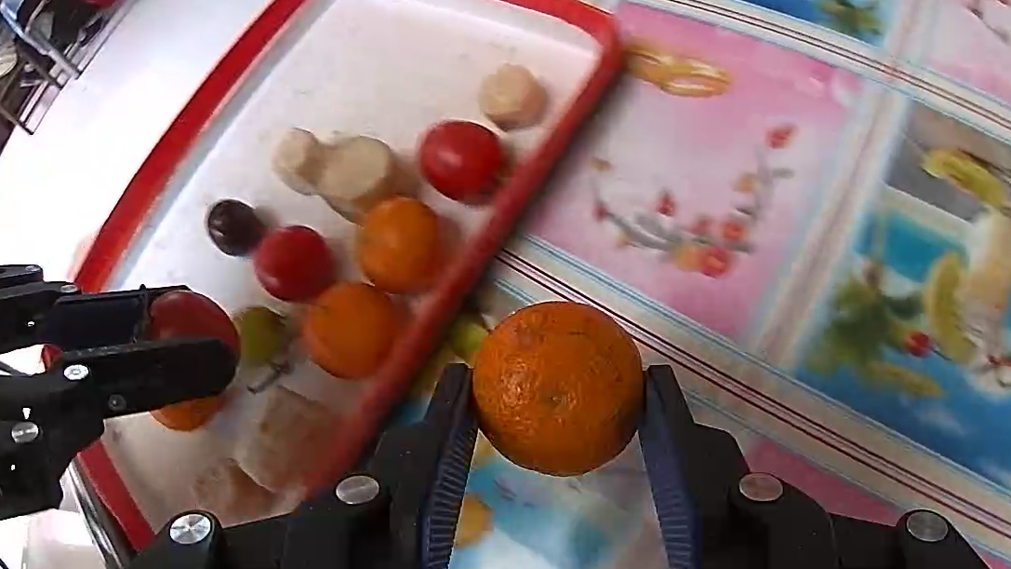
How wide does the hand have to open to take the orange? Reply in plain English. Answer: I'd say 0.034 metres.
Estimate the distance that separates the orange seen at column 558, row 389 and the desk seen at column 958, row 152. Reply in plain English. Answer: About 0.187 metres apart.
between the desk and the orange which is further from camera
Reply in plain English. Answer: The desk is the farther one.
